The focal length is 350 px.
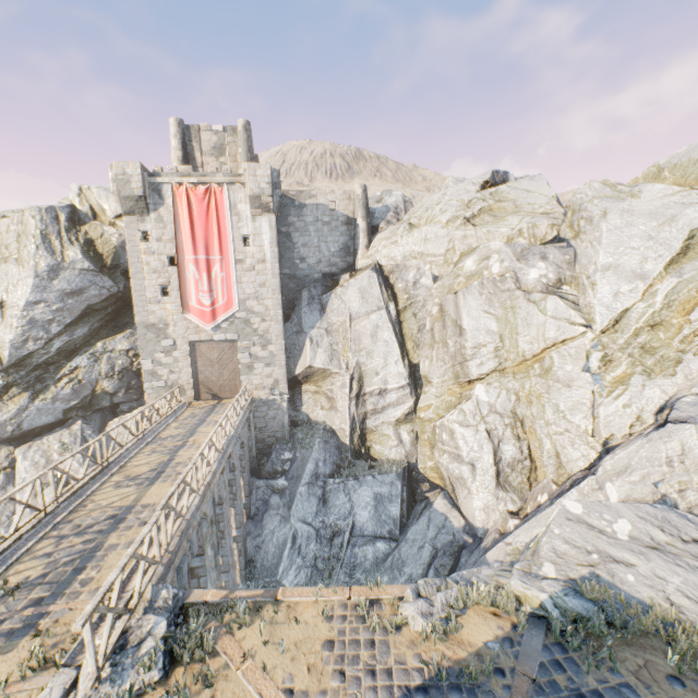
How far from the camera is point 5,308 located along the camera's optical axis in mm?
20828

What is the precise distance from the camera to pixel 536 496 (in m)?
14.4

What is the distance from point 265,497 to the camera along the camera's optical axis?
68.8ft

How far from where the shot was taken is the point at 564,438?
47.0ft

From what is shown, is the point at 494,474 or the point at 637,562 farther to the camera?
the point at 494,474

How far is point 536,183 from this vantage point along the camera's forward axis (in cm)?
2372

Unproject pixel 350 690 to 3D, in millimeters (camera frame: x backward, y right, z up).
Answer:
(-5234, 25, -5128)

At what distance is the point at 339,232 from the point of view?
85.5 ft

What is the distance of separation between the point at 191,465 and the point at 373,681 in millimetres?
7235

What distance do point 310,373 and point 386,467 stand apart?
7979 mm

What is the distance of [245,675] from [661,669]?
6388 millimetres

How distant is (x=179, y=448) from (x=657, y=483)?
16699 millimetres

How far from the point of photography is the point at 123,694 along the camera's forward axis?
5.16 m

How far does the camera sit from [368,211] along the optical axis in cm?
2580

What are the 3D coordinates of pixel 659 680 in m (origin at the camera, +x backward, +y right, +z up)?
(-5.17, 4.59, -4.90)

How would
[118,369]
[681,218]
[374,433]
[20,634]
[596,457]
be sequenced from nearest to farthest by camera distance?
[20,634] < [596,457] < [681,218] < [374,433] < [118,369]

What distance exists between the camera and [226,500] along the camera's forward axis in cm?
1480

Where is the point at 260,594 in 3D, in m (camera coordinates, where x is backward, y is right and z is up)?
(-7.02, -1.79, -4.95)

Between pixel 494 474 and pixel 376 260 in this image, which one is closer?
pixel 494 474

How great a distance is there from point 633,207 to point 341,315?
16382 mm

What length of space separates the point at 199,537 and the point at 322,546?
926cm

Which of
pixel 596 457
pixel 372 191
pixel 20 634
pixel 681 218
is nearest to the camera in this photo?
pixel 20 634

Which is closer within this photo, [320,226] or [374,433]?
[374,433]
